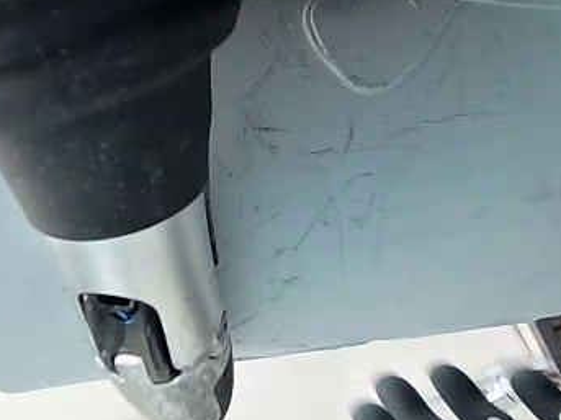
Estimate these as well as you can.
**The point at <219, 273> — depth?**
About 9.1 cm

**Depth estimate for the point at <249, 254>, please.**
About 9.1 cm

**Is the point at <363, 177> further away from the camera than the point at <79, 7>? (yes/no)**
Yes

